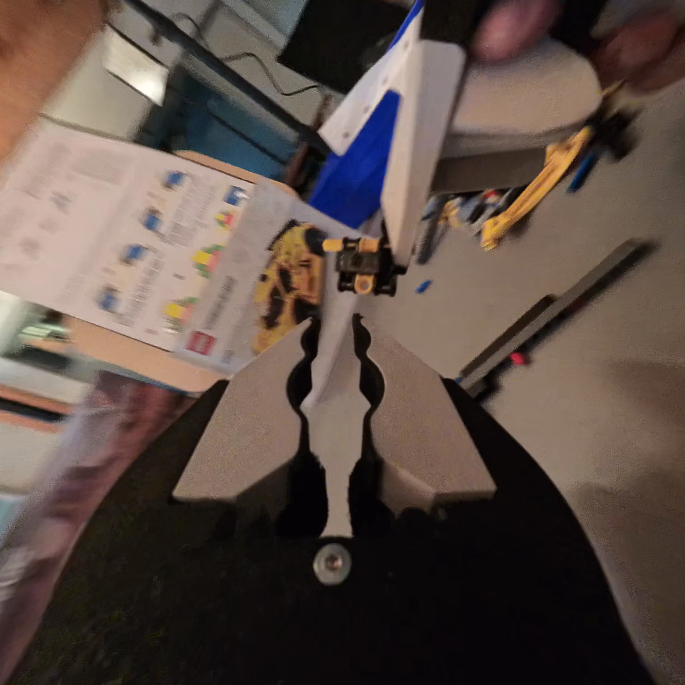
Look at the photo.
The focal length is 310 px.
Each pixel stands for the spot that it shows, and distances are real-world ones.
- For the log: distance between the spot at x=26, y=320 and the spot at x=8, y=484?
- I get 1.564 m.
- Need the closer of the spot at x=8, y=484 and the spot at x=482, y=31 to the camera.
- The spot at x=482, y=31 is in front.
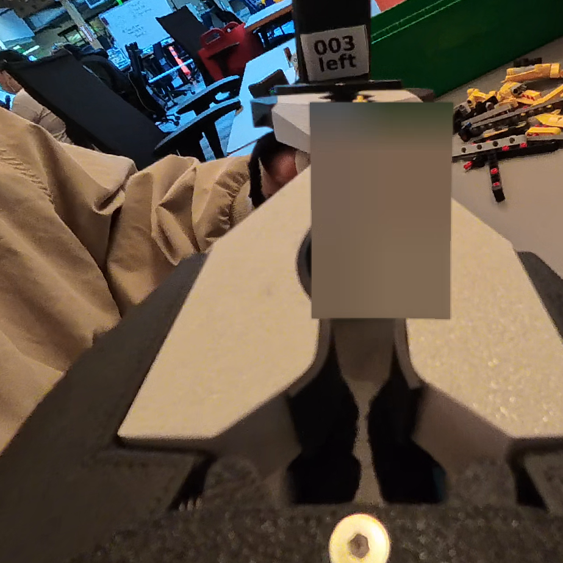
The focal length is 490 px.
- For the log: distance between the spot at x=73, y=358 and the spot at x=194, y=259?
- I get 0.305 m.
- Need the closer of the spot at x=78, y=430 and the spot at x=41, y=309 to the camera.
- The spot at x=78, y=430 is in front.
